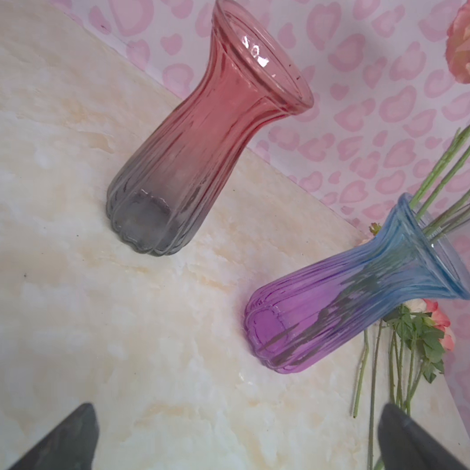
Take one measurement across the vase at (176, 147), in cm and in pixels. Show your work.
True size ≈ 22.0 cm
Edges: (110, 221), (274, 41)
Size in the image = √((274 − 110)² + (221 − 41)²) = 244 px
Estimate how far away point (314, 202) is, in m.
0.717
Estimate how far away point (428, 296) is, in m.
0.254
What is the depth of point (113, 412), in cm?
23.9
